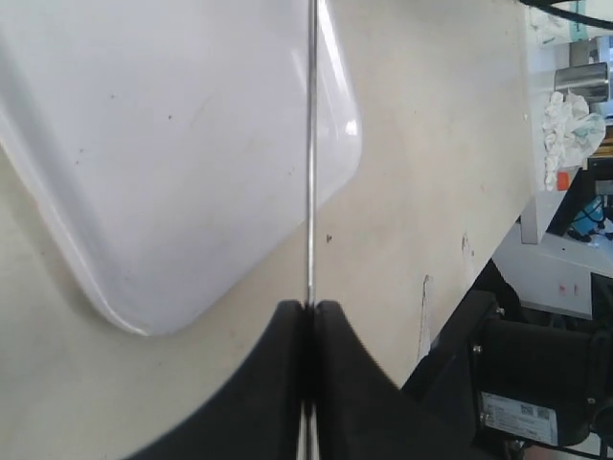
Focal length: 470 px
Depth reading at the skewer at [311, 144]? Measure in cm. Reply in plain English.
From the viewpoint of this photo, the skewer at [311, 144] is 26.7 centimeters away.

The tray at [173, 144] — depth? Measure in cm. Reply in plain English.
Measured from the camera, the tray at [173, 144] is 19.1 centimeters away.

The surface at [402, 226] is it farther from camera than the surface at [76, 203]? Yes or no?
Yes

How far away does the surface at [183, 282] sit from the point where this was shot? Measure in cm. Reply in plain English.
From the lens, the surface at [183, 282] is about 19.2 centimeters away.

Hey, which is nearer the camera, the surface at [218, 441] or the surface at [222, 314]? Reply in plain English.
Of the surface at [218, 441] and the surface at [222, 314], the shallower in depth is the surface at [218, 441].

From this vantage point, how far off is the surface at [427, 354]? Measure in cm. Reply in plain English.
From the lens, the surface at [427, 354] is about 40.1 centimeters away.

What distance is the surface at [249, 167] from the camera at? Measure in cm. Reply in plain English.
The surface at [249, 167] lies at roughly 22.6 centimeters from the camera.

Find the distance between the tray at [173, 144] and the skewer at [311, 144]. Measure in cm. Reply in plain English.
The real-world distance between the tray at [173, 144] and the skewer at [311, 144] is approximately 9.5 centimeters.

